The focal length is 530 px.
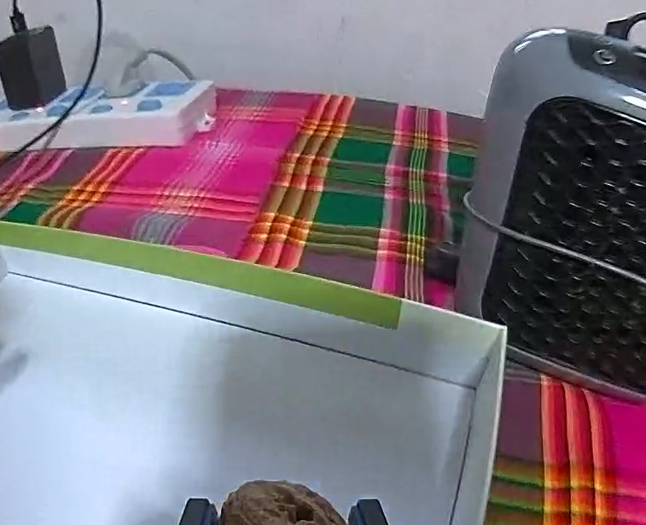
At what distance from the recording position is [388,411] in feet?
0.60

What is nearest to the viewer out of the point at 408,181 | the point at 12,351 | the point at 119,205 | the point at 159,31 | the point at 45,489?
the point at 45,489

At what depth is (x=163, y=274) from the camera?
20.8 cm

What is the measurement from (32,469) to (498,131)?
20.1 centimetres

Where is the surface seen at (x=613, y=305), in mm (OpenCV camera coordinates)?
(103, 10, 167)

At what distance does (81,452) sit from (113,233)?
136mm

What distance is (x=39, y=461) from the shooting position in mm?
160

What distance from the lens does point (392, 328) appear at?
18.7cm

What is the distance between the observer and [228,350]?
203 millimetres

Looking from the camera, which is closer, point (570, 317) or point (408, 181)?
point (570, 317)

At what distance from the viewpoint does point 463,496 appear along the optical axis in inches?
5.83

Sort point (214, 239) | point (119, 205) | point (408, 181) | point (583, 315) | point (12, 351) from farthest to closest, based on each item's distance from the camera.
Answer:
point (408, 181) > point (119, 205) > point (214, 239) > point (12, 351) > point (583, 315)

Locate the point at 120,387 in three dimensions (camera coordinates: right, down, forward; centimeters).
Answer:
(-7.8, 4.6, 18.7)

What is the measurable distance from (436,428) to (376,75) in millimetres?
382

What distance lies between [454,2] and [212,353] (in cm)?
38.6

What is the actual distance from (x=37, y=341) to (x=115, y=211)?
10.5 cm

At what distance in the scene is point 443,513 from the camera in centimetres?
15.2

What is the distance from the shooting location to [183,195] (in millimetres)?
303

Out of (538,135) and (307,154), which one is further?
(307,154)

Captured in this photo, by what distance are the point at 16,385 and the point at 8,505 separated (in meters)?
0.06

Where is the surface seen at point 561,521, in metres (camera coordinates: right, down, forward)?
(0.085, 0.084, 0.152)

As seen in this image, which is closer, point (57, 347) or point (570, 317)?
point (570, 317)

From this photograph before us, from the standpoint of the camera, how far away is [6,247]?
0.23m
